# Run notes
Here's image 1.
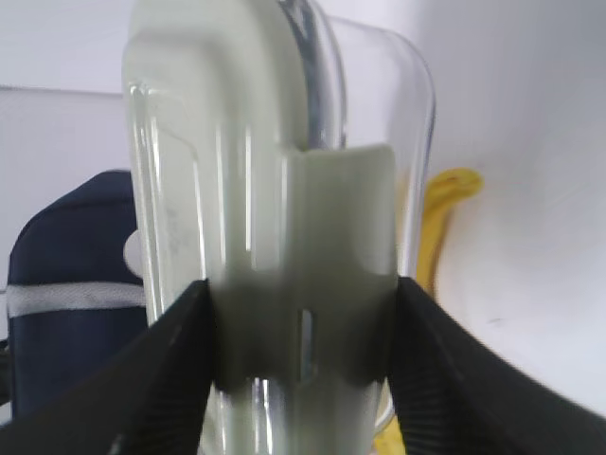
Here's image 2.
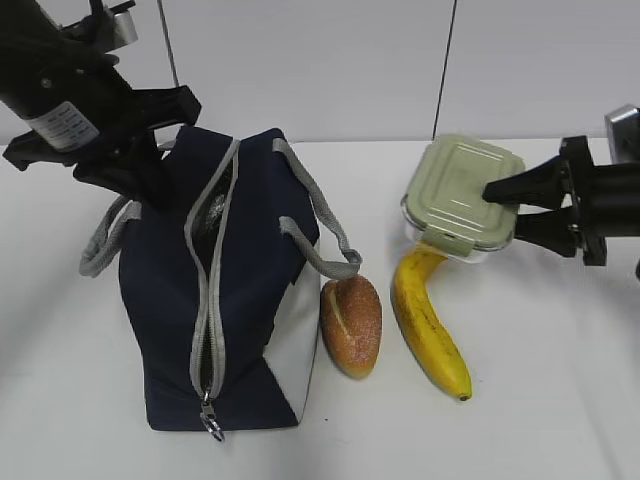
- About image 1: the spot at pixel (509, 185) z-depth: 18.8 cm.
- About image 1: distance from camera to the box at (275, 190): 8.8 cm.
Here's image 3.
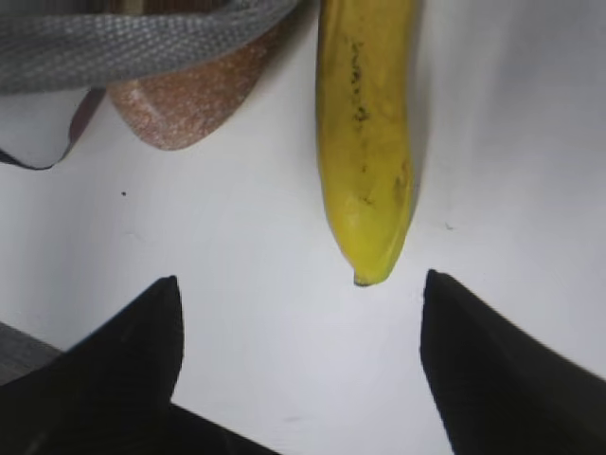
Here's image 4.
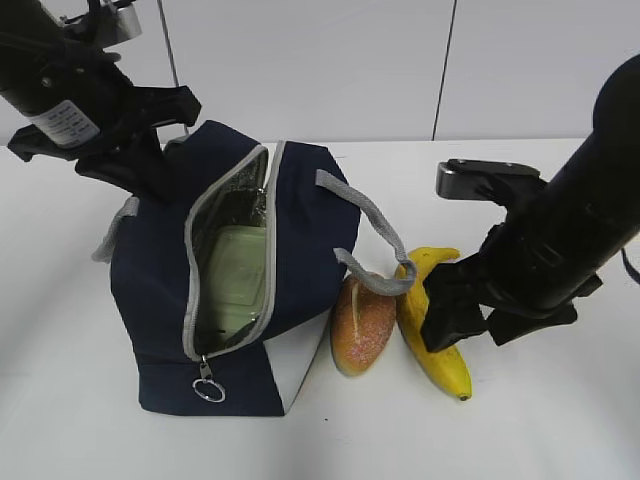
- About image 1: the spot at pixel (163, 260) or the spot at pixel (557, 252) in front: The spot at pixel (163, 260).
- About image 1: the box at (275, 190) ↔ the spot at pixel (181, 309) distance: 3.3 cm.
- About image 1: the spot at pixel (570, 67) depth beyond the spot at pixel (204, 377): 6.2 cm.
